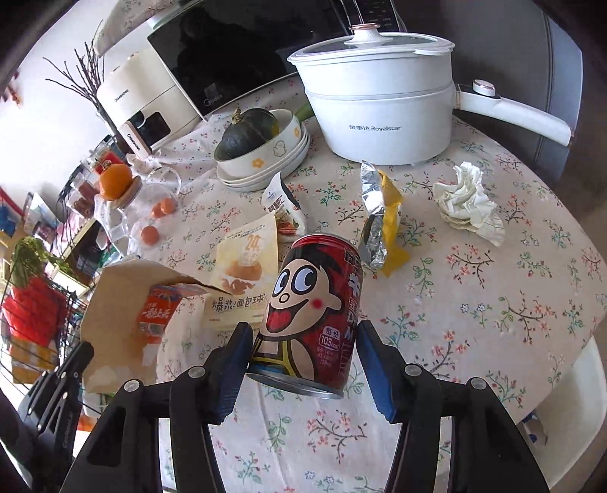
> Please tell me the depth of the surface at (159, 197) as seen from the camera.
The depth is 43.5 cm.
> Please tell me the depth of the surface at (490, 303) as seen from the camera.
The depth is 17.3 cm.
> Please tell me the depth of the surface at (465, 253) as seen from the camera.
The depth is 20.6 cm.
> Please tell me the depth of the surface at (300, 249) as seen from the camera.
The depth is 12.7 cm.
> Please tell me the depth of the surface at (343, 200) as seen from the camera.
The depth is 29.7 cm.
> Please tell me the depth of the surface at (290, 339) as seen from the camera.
The depth is 9.4 cm.
